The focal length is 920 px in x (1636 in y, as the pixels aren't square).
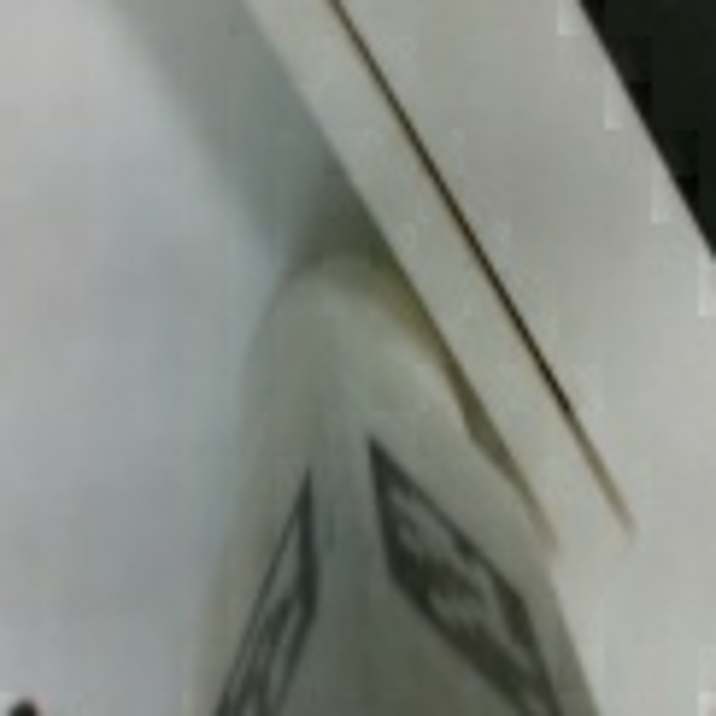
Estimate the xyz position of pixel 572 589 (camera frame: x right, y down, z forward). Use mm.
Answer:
(29, 18, 125)

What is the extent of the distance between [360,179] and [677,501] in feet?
0.162

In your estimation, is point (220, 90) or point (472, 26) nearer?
point (472, 26)

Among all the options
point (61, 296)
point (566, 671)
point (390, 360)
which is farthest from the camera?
point (61, 296)

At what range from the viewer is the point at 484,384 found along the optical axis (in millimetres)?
119

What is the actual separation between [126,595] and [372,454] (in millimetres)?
68

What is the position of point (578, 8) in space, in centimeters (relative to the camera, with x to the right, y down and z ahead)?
(2.7, -2.4, 11.2)

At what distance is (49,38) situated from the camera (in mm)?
133

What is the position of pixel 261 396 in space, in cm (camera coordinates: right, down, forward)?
(-1.3, 0.3, 12.8)

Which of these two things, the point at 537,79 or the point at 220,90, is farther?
the point at 220,90

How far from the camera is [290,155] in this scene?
13.8 cm

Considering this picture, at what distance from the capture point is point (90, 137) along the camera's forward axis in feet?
0.444

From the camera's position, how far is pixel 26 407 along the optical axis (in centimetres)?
14.1

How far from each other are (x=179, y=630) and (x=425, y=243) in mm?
60

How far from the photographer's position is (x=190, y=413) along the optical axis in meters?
0.144

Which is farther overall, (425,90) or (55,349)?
(55,349)

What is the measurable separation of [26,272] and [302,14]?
2.09 inches

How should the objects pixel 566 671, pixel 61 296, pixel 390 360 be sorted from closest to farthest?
pixel 566 671 → pixel 390 360 → pixel 61 296

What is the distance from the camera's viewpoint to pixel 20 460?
143 millimetres

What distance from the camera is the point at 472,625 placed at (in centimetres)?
8.3

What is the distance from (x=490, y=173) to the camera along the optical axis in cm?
11.5
